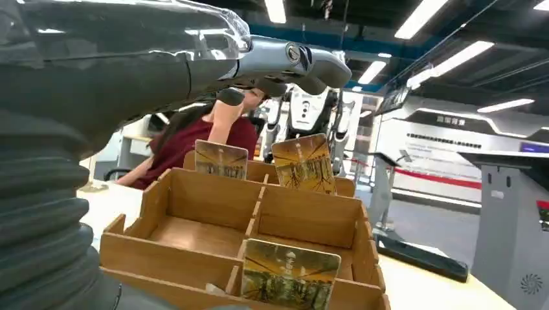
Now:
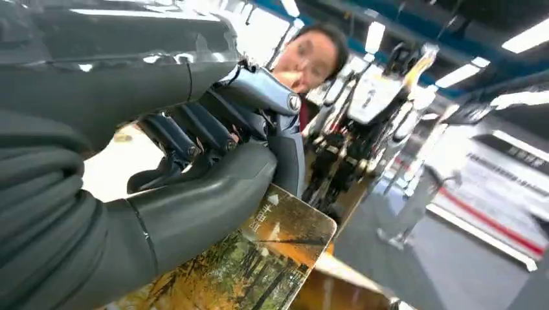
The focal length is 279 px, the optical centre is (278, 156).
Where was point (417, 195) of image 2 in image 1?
[379, 181]
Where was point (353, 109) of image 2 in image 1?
[295, 122]
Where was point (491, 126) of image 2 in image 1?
[415, 106]
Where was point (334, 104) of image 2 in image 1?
[277, 123]
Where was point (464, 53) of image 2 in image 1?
[369, 53]
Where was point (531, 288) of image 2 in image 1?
[485, 210]
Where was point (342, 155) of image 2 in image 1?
hidden
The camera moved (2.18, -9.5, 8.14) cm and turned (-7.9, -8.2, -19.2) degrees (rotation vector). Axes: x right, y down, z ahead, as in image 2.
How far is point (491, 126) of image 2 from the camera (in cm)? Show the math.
Match in image 1: (415, 106)
Lens distortion: small
Corrected for the turn = (415, 106) rotated by (7.9, 8.2, 19.2) degrees = (489, 121)
Disparity in y = 121 - 126 = -5 px, too small to triangulate
Depth: about 380.2 cm
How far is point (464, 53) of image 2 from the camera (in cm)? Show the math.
Match in image 1: (369, 53)
Lens distortion: small
Corrected for the turn = (369, 53) rotated by (7.9, 8.2, 19.2) degrees = (462, 47)
Disparity in y = 47 - 53 = -6 px, too small to triangulate
Depth: about 301.8 cm
